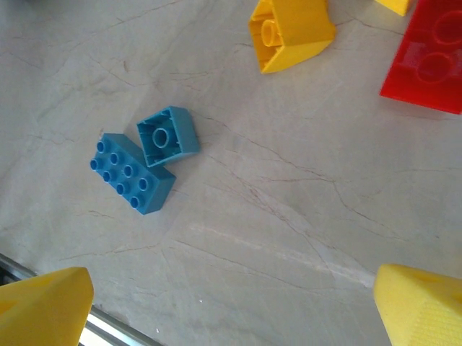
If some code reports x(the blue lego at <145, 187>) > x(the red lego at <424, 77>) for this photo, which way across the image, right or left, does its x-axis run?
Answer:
left
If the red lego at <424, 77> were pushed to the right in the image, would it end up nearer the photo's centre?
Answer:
no
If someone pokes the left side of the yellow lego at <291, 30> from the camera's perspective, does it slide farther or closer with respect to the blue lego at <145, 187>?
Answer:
farther
